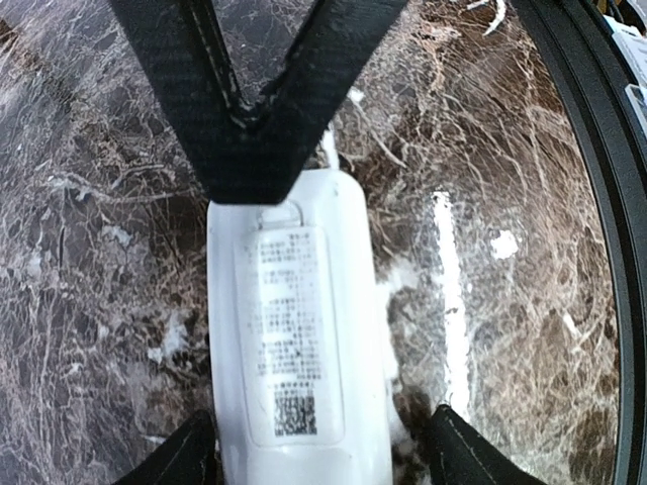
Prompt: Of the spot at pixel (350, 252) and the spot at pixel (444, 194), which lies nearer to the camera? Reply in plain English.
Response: For the spot at pixel (350, 252) versus the spot at pixel (444, 194), closer to the camera is the spot at pixel (350, 252).

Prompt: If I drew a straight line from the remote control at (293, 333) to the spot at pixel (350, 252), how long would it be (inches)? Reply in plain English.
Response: The segment joining the remote control at (293, 333) and the spot at pixel (350, 252) has a length of 1.0 inches.

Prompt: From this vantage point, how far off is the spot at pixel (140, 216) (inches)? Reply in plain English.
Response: The camera's distance to the spot at pixel (140, 216) comes out to 4.8 inches.

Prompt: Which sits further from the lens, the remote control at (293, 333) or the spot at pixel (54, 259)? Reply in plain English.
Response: Comparing the spot at pixel (54, 259) with the remote control at (293, 333), the object at greater depth is the spot at pixel (54, 259).

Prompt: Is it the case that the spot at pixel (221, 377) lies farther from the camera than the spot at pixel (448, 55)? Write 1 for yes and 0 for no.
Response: 0

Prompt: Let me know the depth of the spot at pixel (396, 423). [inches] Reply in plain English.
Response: The camera is separated from the spot at pixel (396, 423) by 3.8 inches.

